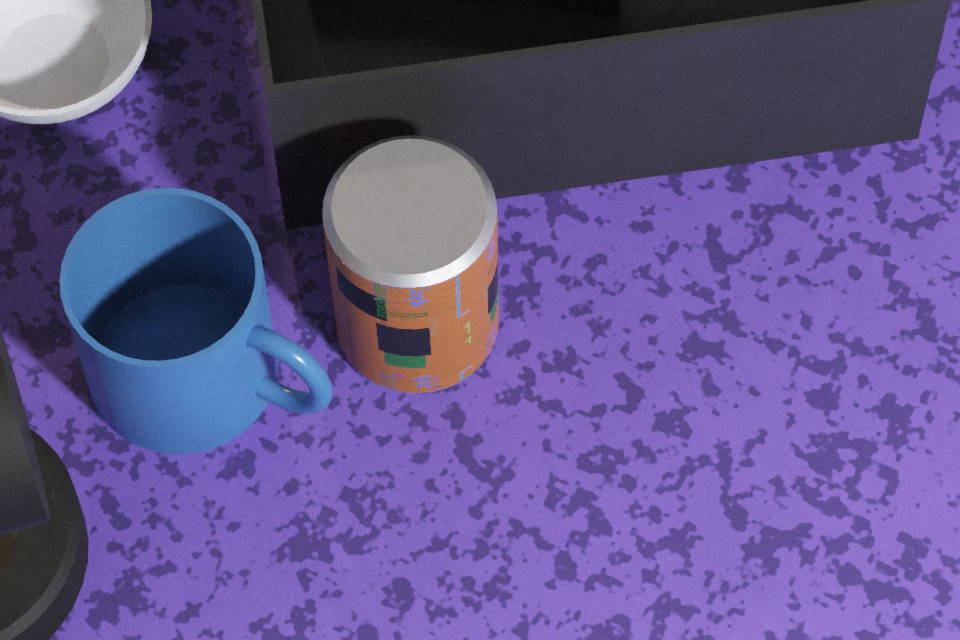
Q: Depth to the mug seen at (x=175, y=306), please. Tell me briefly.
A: About 1.32 m.
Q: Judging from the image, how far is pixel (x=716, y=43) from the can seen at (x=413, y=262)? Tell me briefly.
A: Just about 0.17 m.
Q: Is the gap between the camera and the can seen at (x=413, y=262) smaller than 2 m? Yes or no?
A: Yes
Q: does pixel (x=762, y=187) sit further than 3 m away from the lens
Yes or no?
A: No
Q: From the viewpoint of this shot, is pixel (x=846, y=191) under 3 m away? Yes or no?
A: Yes
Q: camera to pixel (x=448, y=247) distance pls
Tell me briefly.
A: Estimated at 1.21 m.
